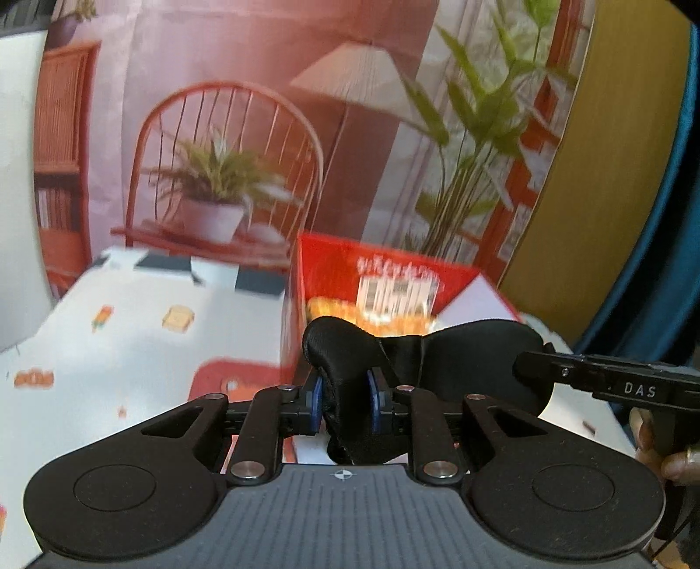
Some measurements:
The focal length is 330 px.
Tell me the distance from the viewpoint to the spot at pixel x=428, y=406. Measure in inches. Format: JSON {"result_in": 3.6}
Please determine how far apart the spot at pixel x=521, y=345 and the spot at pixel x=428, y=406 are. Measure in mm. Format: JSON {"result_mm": 146}
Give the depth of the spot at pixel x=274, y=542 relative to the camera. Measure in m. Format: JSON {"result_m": 0.041}
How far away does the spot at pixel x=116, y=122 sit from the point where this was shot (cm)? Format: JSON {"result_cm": 48.2}
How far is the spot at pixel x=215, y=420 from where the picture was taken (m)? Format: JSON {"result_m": 0.082}
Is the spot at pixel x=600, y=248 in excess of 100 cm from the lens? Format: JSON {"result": false}
